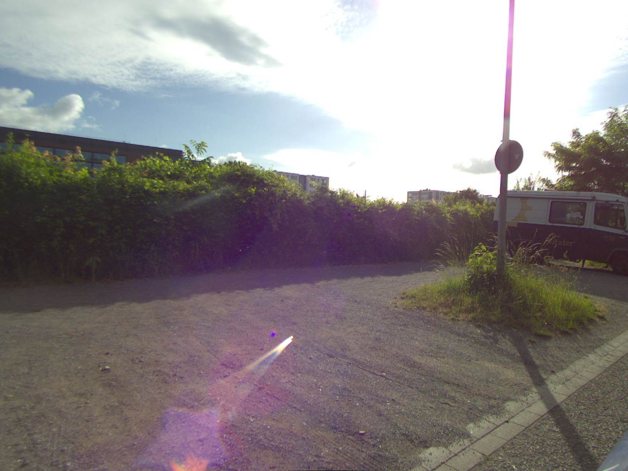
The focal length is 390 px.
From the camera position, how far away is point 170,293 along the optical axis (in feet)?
21.4

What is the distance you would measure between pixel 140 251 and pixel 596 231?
539 inches

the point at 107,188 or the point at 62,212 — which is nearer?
the point at 62,212

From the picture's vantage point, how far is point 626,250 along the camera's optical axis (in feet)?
40.8

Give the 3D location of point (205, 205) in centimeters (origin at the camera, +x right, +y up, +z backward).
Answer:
(-244, 66, -898)

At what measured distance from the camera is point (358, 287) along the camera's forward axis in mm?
7557

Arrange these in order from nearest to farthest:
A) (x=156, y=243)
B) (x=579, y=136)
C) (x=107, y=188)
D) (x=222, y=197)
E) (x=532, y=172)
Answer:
(x=107, y=188) → (x=156, y=243) → (x=222, y=197) → (x=579, y=136) → (x=532, y=172)

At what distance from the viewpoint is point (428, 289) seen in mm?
6945

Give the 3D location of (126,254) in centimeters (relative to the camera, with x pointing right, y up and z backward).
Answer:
(-368, -35, -788)

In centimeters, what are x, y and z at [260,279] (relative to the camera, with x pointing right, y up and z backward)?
(-110, -87, -817)

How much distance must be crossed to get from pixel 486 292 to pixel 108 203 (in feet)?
23.9

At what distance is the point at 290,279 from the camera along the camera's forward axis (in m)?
8.21

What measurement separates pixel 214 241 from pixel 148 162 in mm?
3405

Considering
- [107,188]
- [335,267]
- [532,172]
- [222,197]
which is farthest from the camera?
[532,172]

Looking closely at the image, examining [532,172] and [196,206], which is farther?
[532,172]

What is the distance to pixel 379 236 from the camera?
12.5 metres

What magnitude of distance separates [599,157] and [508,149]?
9984 millimetres

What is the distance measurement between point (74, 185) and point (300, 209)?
17.0ft

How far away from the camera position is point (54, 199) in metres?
7.31

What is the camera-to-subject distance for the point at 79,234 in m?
7.42

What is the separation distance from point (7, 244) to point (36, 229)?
1.60 feet

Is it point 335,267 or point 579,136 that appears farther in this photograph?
point 579,136

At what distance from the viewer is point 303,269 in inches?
379
